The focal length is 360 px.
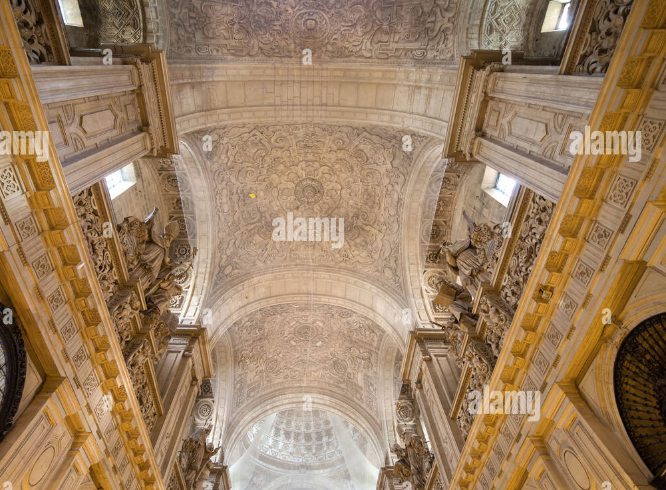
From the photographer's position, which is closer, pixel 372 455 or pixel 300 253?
pixel 300 253

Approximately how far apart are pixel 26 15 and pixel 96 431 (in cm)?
600

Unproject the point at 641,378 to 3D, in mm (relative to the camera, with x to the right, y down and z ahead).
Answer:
(3602, 1582, 4465)

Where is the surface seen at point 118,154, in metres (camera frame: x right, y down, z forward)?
(-3.58, -1.50, 5.84)

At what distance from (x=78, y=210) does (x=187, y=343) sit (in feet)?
20.2

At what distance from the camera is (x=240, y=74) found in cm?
1006

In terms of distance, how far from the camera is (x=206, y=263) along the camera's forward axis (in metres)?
12.4

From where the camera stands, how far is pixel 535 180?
564 centimetres

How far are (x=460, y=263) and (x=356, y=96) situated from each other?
5698 millimetres

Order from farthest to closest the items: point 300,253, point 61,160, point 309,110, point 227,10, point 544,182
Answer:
point 300,253 > point 309,110 > point 227,10 > point 544,182 > point 61,160

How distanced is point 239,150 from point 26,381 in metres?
9.18

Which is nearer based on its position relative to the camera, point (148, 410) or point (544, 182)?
point (544, 182)

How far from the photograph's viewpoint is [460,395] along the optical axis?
8484 mm

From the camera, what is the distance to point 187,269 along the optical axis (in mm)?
9005

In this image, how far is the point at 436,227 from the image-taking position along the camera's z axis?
39.7 feet

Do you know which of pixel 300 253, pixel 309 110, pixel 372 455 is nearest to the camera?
pixel 309 110

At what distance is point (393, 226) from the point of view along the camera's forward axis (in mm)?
13003

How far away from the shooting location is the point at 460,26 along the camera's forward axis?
8.89 m

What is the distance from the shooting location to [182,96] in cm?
908

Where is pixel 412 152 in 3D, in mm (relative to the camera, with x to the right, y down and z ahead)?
(2477, -2896, 11855)

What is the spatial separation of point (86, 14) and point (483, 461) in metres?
12.1

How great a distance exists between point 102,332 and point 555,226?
6970 mm

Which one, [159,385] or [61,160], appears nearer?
[61,160]
